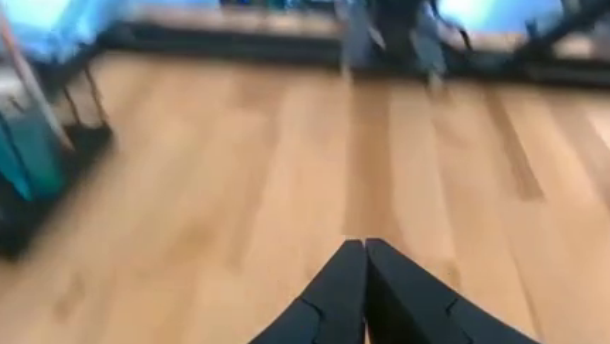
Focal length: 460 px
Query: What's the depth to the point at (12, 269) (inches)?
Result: 12.4 in
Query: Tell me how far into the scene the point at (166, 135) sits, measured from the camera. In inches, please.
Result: 17.5 in
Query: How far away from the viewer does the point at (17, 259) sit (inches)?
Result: 12.6 in
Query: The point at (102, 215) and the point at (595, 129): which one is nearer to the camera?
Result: The point at (102, 215)
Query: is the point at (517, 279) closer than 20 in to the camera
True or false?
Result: True
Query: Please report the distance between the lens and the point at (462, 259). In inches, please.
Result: 12.7 in
